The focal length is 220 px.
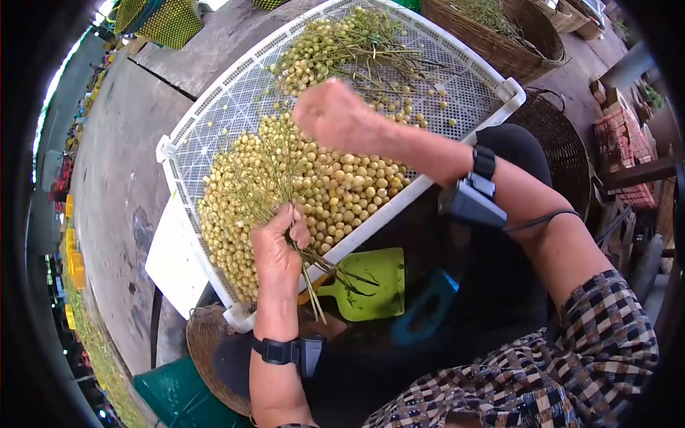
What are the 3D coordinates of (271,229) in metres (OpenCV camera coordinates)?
(-0.108, 0.017, 0.261)

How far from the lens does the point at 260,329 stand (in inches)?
9.56

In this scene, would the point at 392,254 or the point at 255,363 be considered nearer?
the point at 255,363

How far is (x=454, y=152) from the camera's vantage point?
0.189 m

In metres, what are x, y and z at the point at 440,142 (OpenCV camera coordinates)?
(0.079, -0.070, 0.190)

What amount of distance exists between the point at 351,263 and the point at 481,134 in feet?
1.759

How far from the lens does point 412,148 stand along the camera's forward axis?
7.62 inches

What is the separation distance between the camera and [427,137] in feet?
0.632

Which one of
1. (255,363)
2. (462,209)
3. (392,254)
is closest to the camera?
(462,209)

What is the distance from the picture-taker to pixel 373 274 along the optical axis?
2.312 ft

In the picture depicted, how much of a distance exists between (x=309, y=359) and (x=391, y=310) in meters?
0.488

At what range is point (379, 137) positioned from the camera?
19.6cm

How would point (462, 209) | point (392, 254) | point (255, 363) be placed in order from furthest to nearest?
point (392, 254), point (255, 363), point (462, 209)

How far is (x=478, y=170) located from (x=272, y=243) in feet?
0.803

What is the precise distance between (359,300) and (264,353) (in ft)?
1.635

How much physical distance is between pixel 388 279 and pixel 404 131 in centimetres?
58.4

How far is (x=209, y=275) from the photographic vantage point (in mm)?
395

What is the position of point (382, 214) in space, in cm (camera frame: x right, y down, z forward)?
(4.1, -0.2, 35.2)

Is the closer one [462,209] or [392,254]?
[462,209]

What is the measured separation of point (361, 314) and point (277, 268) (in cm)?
51.4

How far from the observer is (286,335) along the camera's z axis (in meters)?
0.248

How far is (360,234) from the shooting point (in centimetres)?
35.6
